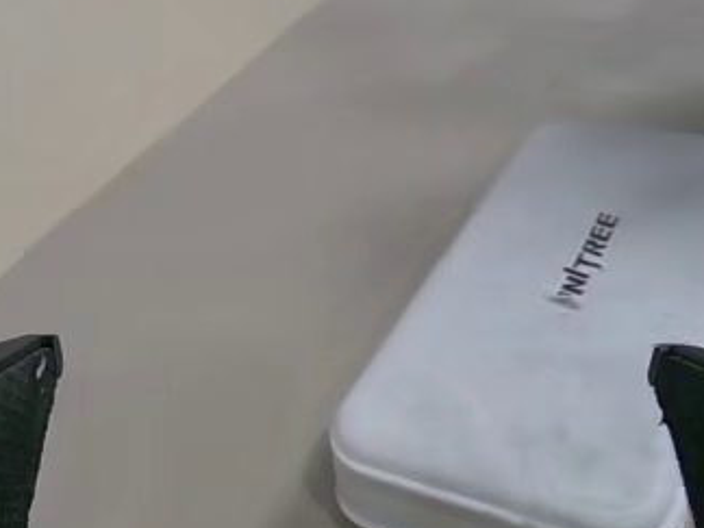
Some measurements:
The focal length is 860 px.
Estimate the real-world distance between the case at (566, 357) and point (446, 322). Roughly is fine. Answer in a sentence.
They're about 3 cm apart.
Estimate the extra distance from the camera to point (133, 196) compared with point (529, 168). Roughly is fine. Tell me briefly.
9 cm.
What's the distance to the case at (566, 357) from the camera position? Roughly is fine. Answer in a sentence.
The camera is 22 cm from the case at (566, 357).
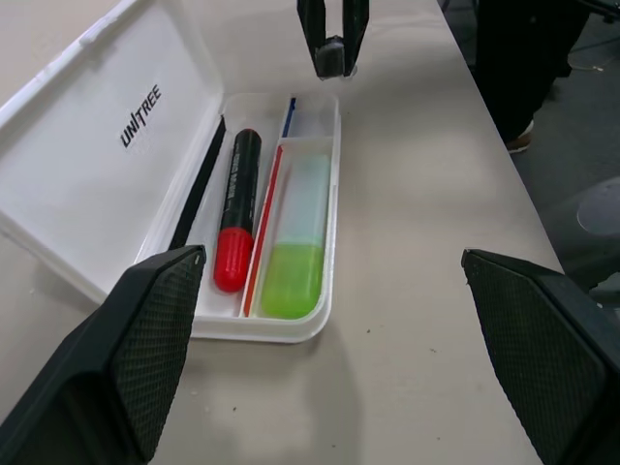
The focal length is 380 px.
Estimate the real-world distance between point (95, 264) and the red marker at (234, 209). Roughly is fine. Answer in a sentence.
They're about 8 cm apart.
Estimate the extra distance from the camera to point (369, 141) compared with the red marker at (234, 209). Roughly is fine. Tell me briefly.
4 cm.
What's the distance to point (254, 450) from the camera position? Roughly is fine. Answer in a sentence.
The camera is 14 cm from point (254, 450).
